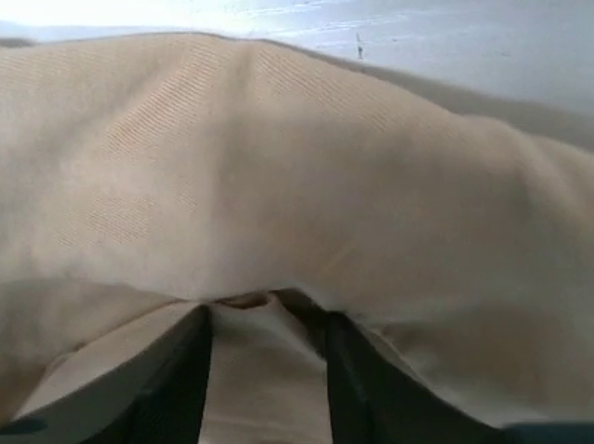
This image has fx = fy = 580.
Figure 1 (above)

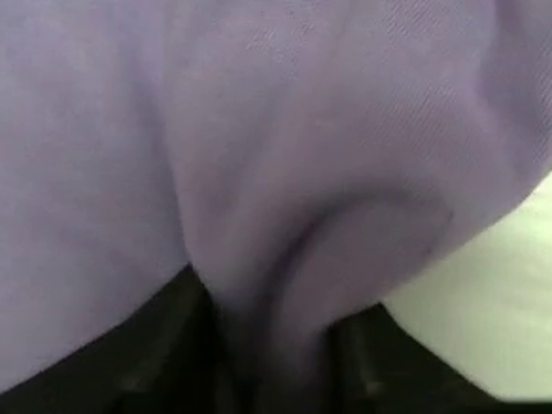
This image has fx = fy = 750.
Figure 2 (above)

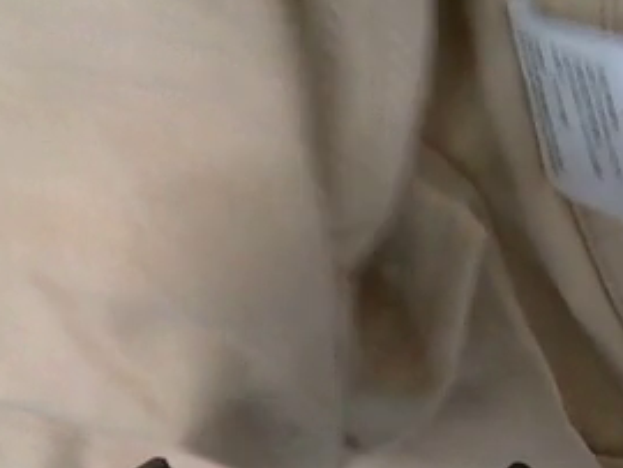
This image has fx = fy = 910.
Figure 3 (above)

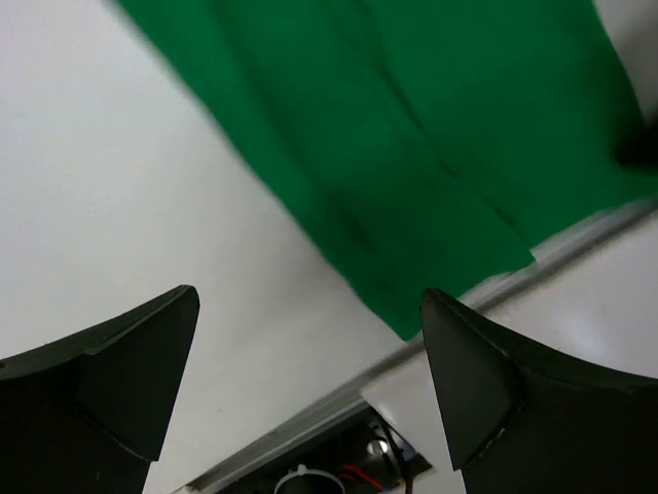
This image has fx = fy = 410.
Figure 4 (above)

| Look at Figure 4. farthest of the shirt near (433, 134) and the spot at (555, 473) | The shirt near (433, 134). |
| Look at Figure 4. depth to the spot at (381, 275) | 28.5 cm. |
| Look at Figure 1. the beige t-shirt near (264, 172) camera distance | 12.0 cm. |
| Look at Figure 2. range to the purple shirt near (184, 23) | 15.1 cm. |
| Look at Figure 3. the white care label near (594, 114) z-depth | 11.8 cm. |
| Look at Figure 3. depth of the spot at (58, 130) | 14.9 cm. |
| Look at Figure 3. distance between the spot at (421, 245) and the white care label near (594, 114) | 3.8 cm. |
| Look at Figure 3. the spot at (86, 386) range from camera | 17.1 cm. |
